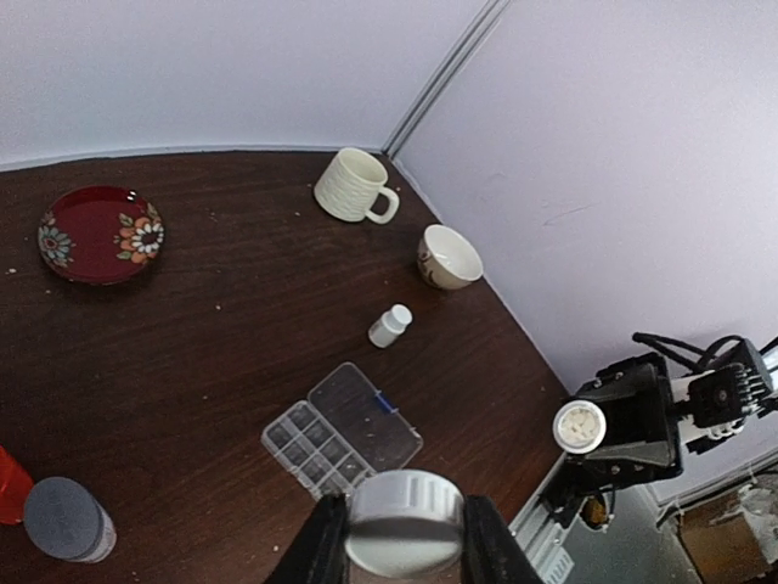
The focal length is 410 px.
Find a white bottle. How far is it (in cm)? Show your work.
Location: (393, 323)
Opposite edges: (373, 343), (407, 308)
Size in the image = √((407 − 373)² + (343 − 308)²) = 49 px
True size ≈ 6.5 cm
Depth = focal length × true size ÷ size in the image = 410 × 6.5 ÷ 49 = 54.4 cm
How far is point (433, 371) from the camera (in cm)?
56.6
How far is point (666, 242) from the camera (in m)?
0.609
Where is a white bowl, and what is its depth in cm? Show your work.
Location: (450, 250)
Opposite edges: (430, 225), (461, 287)
Size in the image = √((461 − 430)² + (287 − 225)²) = 69 px
True size ≈ 11.6 cm
Depth = focal length × true size ÷ size in the image = 410 × 11.6 ÷ 69 = 68.9 cm
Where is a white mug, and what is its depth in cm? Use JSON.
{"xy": [349, 187], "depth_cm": 61.3}
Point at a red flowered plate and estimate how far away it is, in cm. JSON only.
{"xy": [101, 234], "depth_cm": 38.7}
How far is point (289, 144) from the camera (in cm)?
71.6
